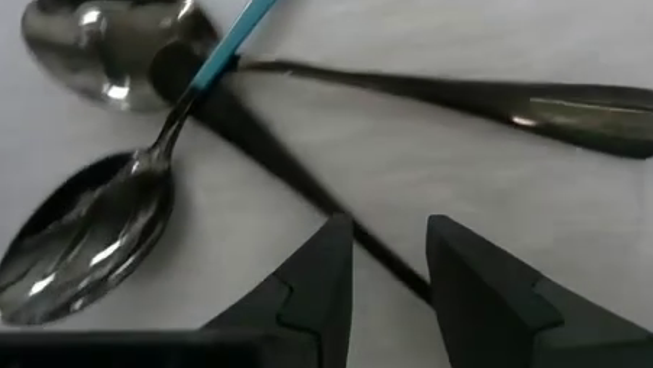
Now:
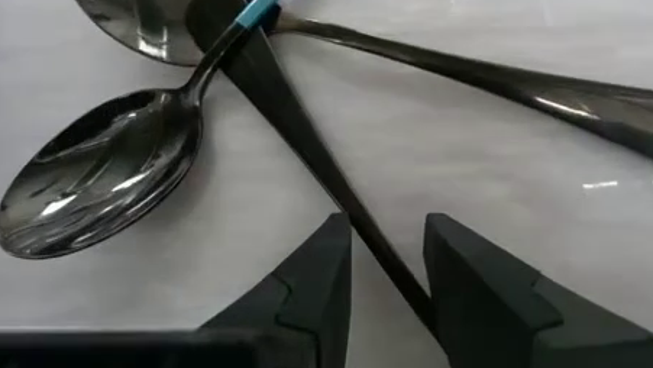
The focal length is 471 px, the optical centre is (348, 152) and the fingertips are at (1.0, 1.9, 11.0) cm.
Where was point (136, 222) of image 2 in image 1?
[122, 282]
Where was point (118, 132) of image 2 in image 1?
[93, 204]
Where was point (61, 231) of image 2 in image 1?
[50, 305]
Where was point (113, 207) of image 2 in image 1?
[93, 279]
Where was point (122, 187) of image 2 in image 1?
[101, 258]
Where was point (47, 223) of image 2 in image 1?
[34, 303]
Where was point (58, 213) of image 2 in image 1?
[43, 292]
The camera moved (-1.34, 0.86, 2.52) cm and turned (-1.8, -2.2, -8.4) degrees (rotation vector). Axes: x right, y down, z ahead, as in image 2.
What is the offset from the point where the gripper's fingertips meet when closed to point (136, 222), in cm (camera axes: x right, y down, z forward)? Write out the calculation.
Same point in image 1: (122, 282)
Lens distortion: small, but the shift is too small to rely on once the turn is undone
Depth by eye ≈ 10.9 cm
Right of the camera = (x − centre x) × depth ÷ focal length = (136 − 348) × 10.9 ÷ 471 = -4.9 cm
Down from the camera = (y − centre y) × depth ÷ focal length = (222 − 152) × 10.9 ÷ 471 = 1.6 cm
From the fingertips = (right, down, depth) − fingertips = (-4.9, 1.6, 10.9) − (1.0, 1.9, 11.0) = (-5.9, -0.3, -0.1) cm
Between the fingers? no
